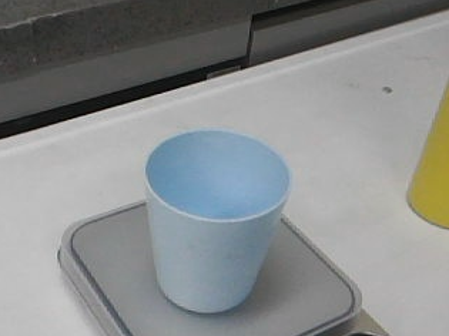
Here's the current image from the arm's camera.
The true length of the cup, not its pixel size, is 100 mm.
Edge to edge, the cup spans 66 mm.
